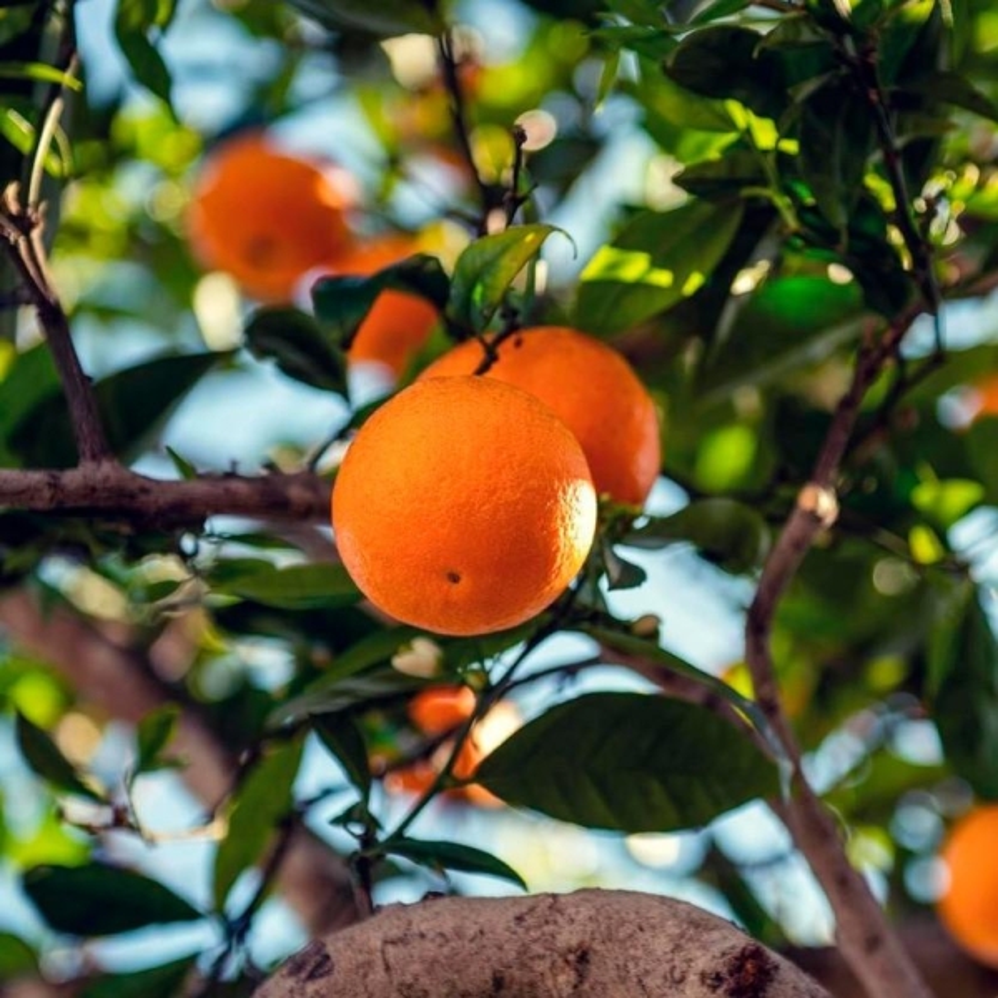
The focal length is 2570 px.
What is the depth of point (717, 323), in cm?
85.7
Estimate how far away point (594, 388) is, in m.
0.75
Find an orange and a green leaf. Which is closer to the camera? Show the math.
Orange: pixel (463, 504), depth ≈ 66.6 cm
Green leaf: pixel (627, 764), depth ≈ 78.3 cm
Compare the depths: 66.6 < 78.3
Closer: orange
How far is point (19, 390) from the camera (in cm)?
85.1
